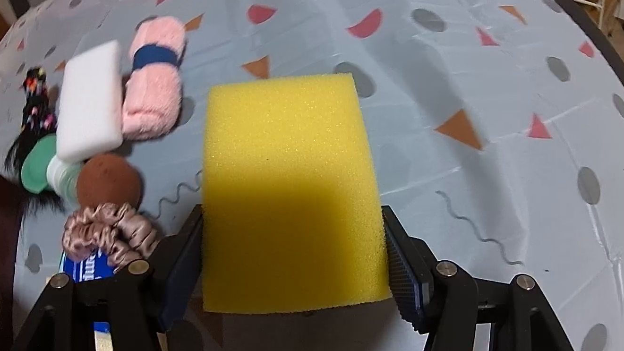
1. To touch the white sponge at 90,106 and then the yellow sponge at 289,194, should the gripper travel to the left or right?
Right.
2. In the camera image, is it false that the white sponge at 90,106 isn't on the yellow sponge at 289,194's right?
No.
